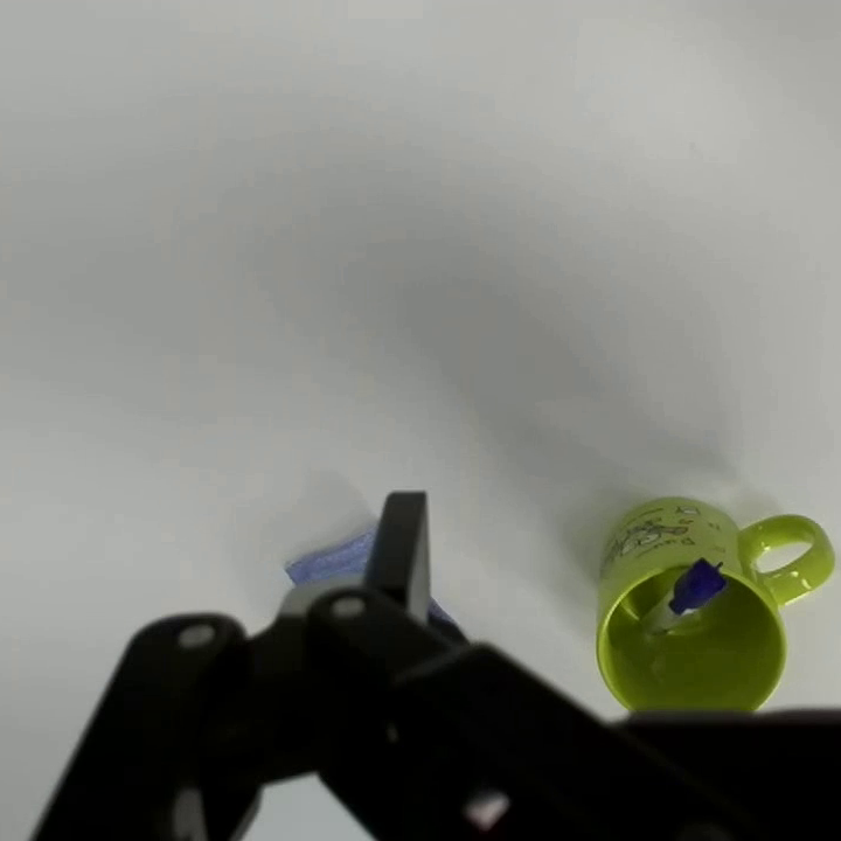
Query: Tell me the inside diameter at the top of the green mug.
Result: 8.1 cm
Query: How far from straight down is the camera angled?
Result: 19 degrees
